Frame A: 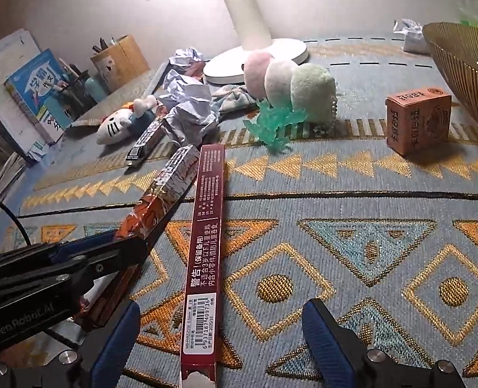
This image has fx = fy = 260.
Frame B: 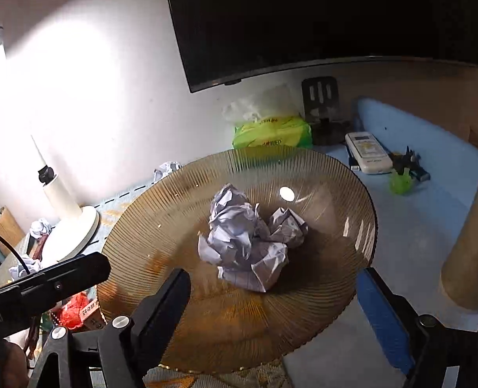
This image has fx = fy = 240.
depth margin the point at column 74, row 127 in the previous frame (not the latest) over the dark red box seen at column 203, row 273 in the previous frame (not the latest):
28.9cm.
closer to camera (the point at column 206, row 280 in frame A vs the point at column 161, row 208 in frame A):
The point at column 206, row 280 in frame A.
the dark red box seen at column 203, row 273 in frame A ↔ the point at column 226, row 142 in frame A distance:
13.8cm.
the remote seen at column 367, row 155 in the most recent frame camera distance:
34.4cm.
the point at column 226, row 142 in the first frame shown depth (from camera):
23.6cm.
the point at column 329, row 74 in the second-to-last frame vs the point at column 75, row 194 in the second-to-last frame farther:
The point at column 75, row 194 in the second-to-last frame.
